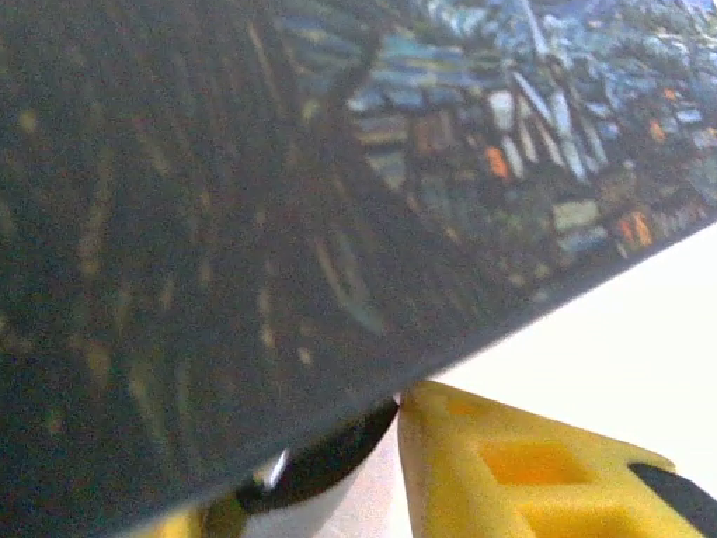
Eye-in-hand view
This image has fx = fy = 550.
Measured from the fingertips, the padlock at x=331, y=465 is 1.0 cm away.
